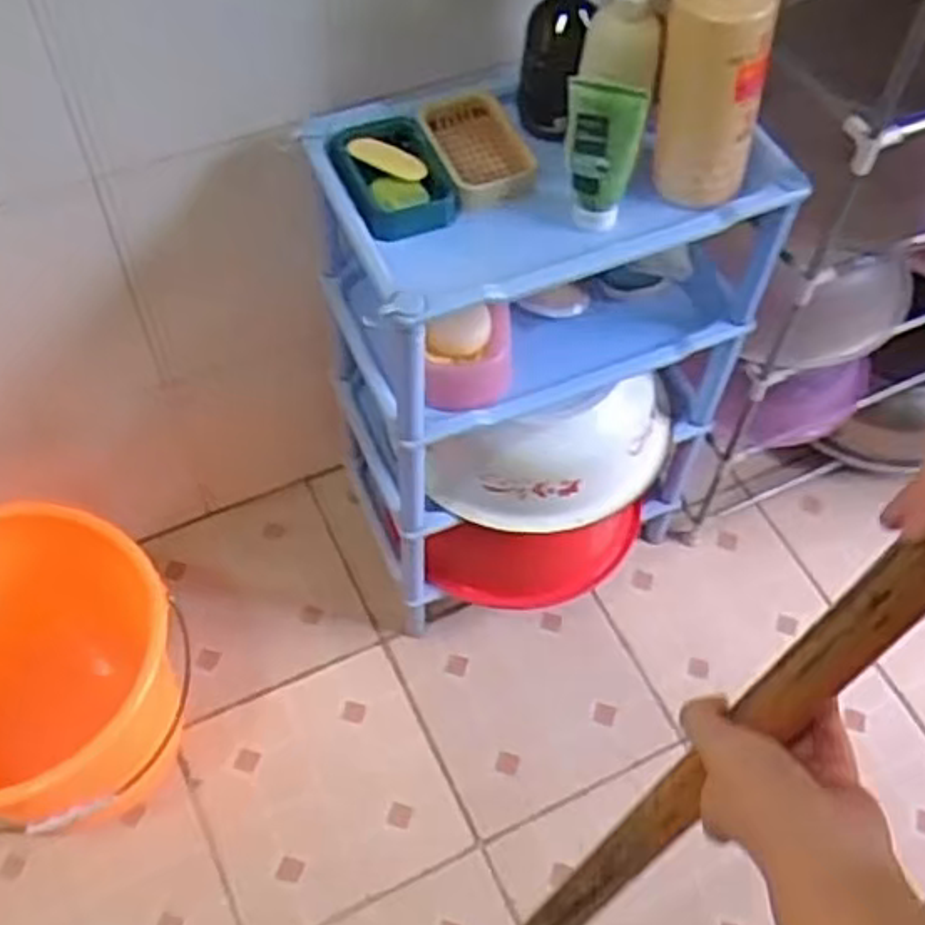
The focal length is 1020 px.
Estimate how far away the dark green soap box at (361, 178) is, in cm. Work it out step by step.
Edges: (364, 124), (427, 233)
True size ≈ 11.5 cm
Size in pixels = √((427 - 364)² + (233 - 124)²) = 126 px
Depth = focal length · true size / size in pixels = 1020 · 11.5 / 126 = 93.1 cm
